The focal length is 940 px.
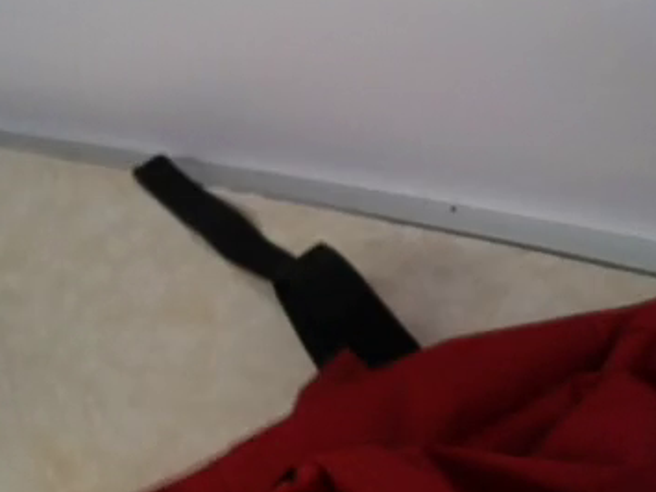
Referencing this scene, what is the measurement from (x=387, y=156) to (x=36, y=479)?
258mm

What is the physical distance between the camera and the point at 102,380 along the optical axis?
479mm

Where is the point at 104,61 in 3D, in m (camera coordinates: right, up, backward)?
(-0.145, 0.120, -0.603)

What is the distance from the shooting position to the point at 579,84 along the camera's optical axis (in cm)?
43.4

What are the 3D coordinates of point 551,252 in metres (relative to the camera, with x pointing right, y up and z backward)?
(0.114, -0.003, -0.476)

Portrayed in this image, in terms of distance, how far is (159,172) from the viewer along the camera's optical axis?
595 mm

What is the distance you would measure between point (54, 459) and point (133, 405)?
48 millimetres

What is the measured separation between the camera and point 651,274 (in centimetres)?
44.9

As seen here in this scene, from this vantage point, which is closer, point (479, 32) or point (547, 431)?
point (547, 431)

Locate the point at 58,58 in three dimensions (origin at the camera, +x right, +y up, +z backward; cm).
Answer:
(-18.2, 12.8, -62.4)

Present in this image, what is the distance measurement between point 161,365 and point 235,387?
0.047 metres

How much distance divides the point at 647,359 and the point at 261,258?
0.230m

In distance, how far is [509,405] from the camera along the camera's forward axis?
371mm

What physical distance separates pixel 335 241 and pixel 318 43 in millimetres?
107

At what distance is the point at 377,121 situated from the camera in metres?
0.518

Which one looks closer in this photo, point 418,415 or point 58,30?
point 418,415

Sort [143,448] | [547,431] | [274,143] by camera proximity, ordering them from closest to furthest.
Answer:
[547,431] < [143,448] < [274,143]

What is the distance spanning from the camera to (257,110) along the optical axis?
1.841 feet

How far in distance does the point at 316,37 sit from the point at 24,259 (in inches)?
8.97

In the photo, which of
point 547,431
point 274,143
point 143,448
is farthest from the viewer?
point 274,143

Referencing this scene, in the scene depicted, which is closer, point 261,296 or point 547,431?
point 547,431

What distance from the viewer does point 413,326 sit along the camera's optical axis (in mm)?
458

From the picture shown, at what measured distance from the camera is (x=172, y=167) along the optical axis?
23.48 inches
